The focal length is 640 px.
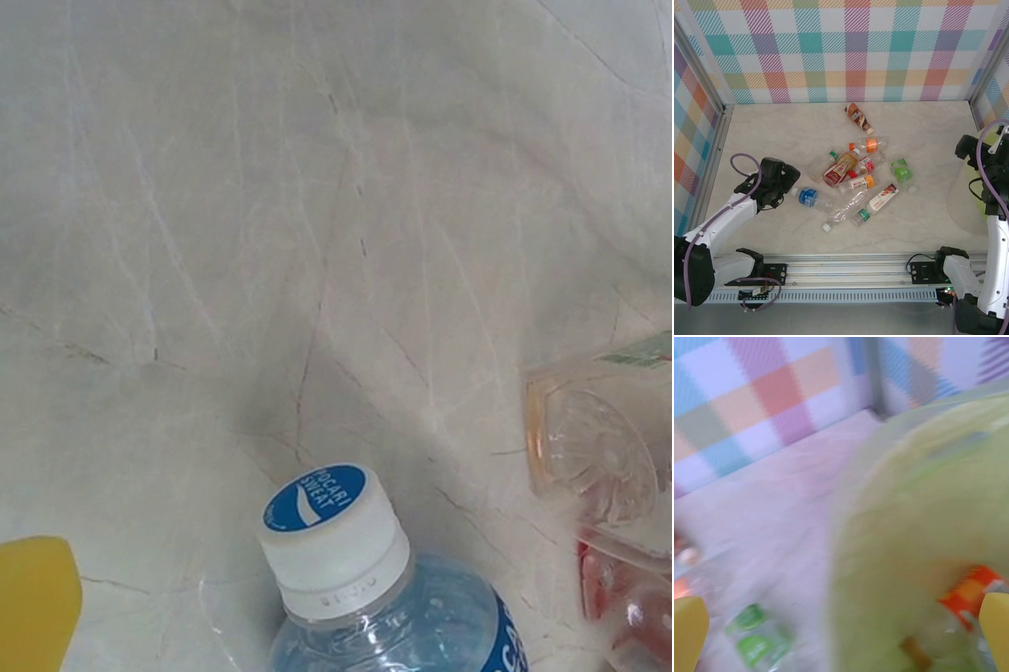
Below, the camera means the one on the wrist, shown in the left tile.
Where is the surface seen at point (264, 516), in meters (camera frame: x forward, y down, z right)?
(0.143, 0.040, -0.016)

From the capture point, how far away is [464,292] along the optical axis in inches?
7.59

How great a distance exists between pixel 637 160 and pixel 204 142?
15.5 cm

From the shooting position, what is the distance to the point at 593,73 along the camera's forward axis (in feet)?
0.675

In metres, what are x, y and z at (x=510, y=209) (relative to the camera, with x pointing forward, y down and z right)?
(0.197, -0.040, 0.055)

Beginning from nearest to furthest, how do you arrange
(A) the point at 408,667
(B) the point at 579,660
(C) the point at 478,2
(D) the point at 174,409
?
(A) the point at 408,667
(D) the point at 174,409
(C) the point at 478,2
(B) the point at 579,660

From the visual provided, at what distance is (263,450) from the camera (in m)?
0.170

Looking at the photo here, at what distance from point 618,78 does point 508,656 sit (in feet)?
0.612

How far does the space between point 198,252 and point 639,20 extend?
17.6 cm

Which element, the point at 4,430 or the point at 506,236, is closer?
the point at 4,430

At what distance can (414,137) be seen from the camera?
7.06 inches

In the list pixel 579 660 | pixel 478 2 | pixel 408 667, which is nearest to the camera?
pixel 408 667

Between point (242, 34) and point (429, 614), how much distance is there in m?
0.144

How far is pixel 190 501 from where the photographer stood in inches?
6.43

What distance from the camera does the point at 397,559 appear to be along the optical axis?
138 mm

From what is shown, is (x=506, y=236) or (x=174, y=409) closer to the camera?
(x=174, y=409)

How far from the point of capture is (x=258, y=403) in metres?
0.168

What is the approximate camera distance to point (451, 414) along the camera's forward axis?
19.6cm

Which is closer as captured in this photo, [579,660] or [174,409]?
[174,409]

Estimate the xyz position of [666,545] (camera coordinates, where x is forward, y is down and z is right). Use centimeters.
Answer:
(16.5, 5.7, 9.0)

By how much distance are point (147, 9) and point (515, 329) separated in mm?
137

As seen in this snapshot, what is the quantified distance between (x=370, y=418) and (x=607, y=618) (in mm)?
126

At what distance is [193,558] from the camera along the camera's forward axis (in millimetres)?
165
